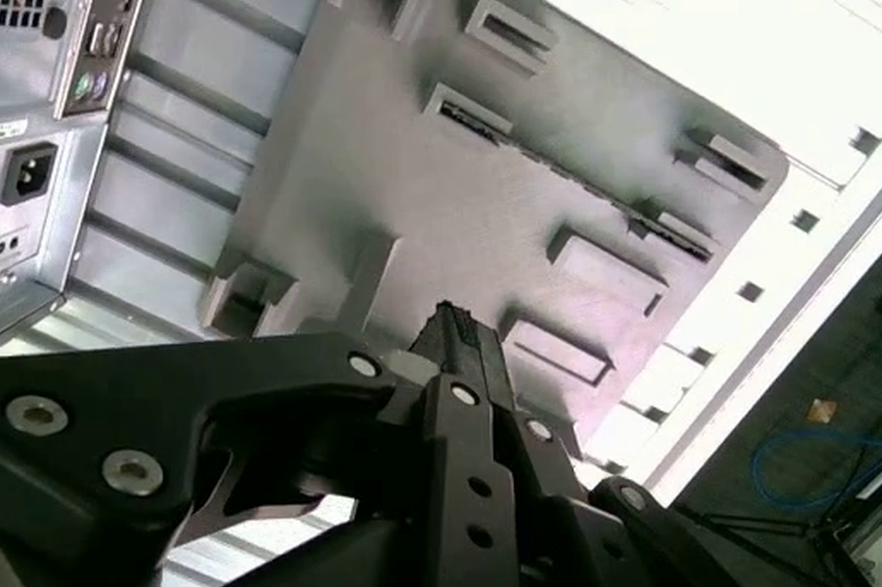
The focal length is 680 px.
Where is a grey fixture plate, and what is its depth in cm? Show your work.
Position in the image: (362, 161)
Edge pixels: (277, 115), (701, 287)
Size in the image = √((701 - 277)² + (287 - 115)²) = 458 px
Actual size ≈ 21.6 cm
Distance from the camera = focal length · actual size / size in the image = 680 · 21.6 / 458 = 32.1 cm
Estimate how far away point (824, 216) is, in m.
0.316
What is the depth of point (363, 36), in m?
0.288
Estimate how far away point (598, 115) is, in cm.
29.7
